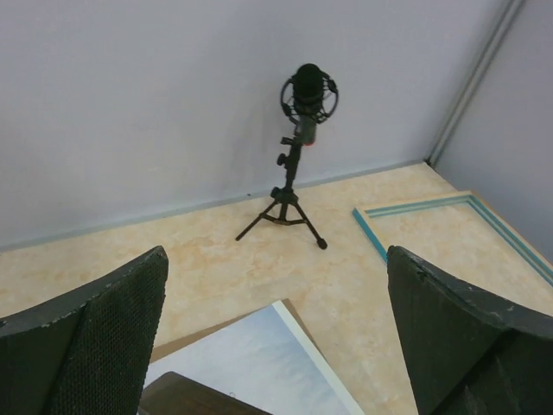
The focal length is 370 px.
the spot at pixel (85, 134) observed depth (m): 0.560
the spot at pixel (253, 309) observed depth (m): 0.589
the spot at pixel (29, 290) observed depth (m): 0.553
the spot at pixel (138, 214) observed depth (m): 0.696
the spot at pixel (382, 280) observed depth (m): 0.673
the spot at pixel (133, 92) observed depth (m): 0.553
